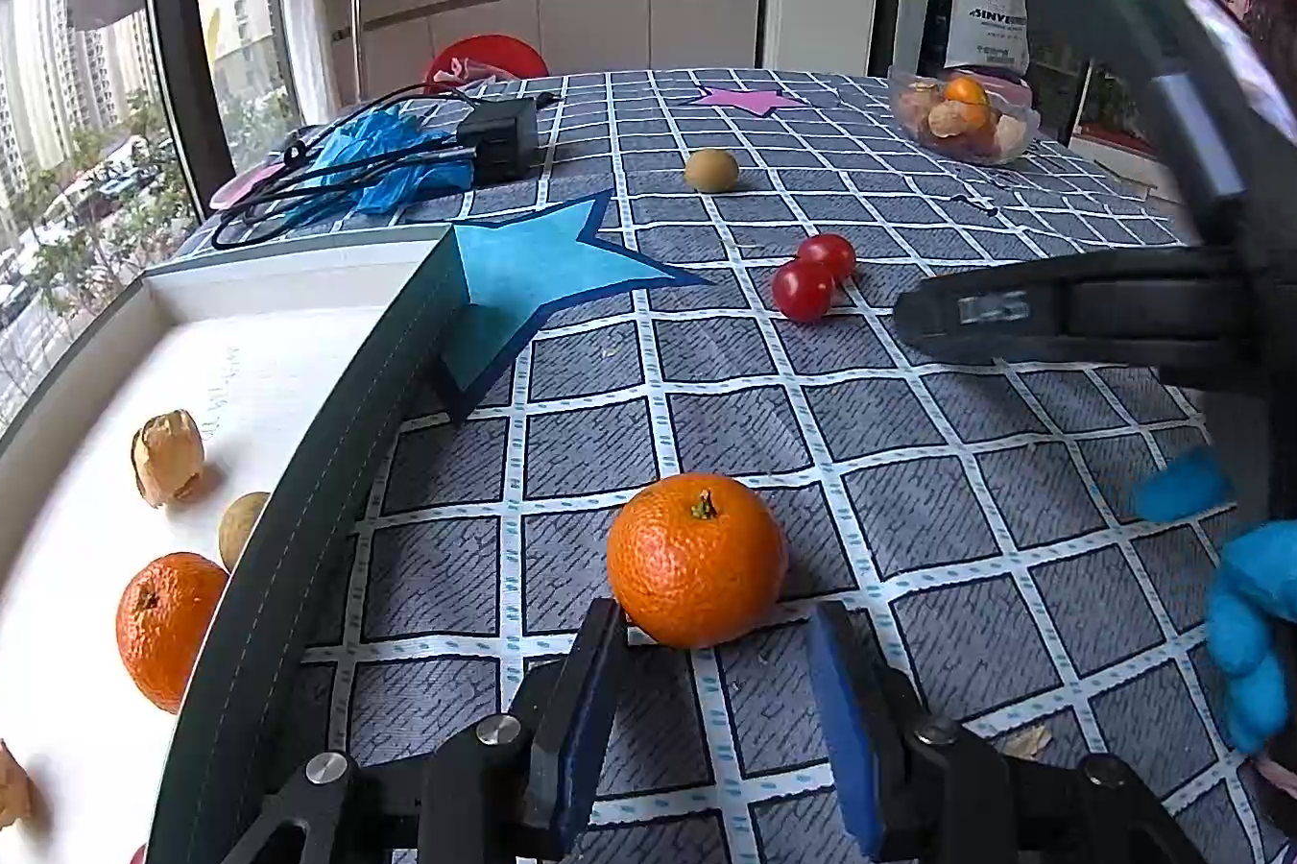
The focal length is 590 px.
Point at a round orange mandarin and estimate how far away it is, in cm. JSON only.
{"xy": [697, 558], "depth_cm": 10.8}
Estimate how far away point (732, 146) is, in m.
0.34
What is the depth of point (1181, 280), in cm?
7.0
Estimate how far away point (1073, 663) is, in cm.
12.0
